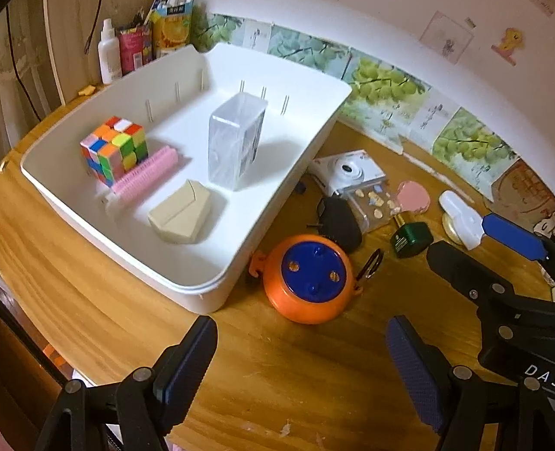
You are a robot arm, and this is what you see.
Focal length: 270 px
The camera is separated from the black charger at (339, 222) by 25.5cm.
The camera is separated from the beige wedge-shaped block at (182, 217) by 22.6cm.
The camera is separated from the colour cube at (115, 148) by 22.0cm.
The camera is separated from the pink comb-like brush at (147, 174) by 25.1cm.
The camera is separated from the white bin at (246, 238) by 15.3cm.
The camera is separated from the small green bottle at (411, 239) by 24.6cm.
